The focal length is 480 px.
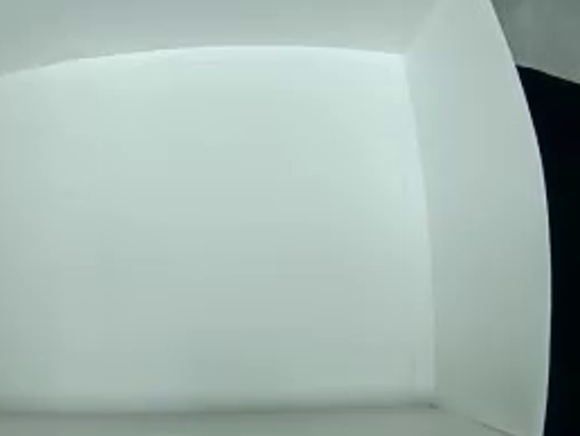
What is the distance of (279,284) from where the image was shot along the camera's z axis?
1.130 feet

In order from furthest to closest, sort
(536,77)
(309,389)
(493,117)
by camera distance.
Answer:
(536,77)
(309,389)
(493,117)

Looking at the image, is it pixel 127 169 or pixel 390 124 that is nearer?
pixel 127 169

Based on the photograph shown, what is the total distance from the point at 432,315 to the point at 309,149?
0.160 metres

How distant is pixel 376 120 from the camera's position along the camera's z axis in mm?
385

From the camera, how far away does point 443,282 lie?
1.117 ft

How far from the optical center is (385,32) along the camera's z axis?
0.375 meters

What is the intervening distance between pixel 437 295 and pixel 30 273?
313mm

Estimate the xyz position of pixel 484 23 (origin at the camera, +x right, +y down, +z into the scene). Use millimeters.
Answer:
(123, -129, 268)

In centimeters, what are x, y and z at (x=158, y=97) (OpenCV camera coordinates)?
(-10.2, -10.1, 36.8)

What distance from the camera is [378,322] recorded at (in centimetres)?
34.6

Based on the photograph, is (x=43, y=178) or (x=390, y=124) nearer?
(x=43, y=178)

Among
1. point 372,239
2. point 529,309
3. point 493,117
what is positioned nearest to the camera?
point 529,309

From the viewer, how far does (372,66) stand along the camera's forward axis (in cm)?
39.7

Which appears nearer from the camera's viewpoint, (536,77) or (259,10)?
(259,10)

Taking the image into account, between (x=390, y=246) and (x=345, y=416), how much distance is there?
0.437 feet

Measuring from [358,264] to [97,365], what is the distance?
209mm

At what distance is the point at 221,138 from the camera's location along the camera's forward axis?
36.6 cm

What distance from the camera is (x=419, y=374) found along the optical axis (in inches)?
13.43

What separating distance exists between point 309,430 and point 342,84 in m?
0.272

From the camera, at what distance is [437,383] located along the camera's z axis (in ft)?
1.101

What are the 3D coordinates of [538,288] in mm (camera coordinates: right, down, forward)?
(132, 30, 225)

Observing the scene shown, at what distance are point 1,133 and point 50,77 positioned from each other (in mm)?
64
